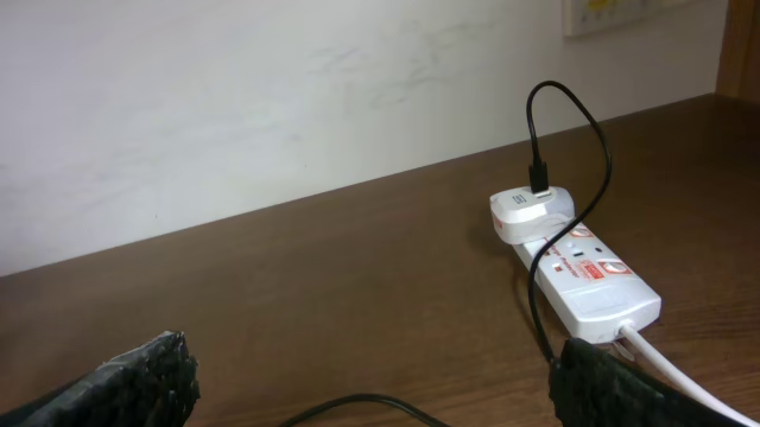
Would a 10 cm slot accommodate the white adapter at pixel <531, 217> widthwise?
=> Yes
